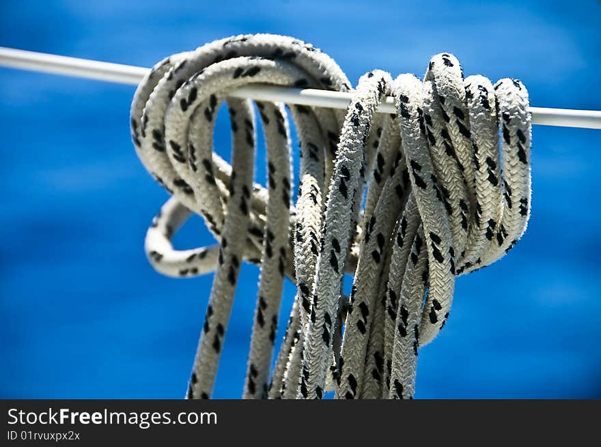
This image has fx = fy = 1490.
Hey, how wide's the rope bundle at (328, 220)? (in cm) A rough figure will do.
The rope bundle at (328, 220): about 18 cm.

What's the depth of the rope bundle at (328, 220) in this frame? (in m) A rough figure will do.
The rope bundle at (328, 220) sits about 0.65 m away.

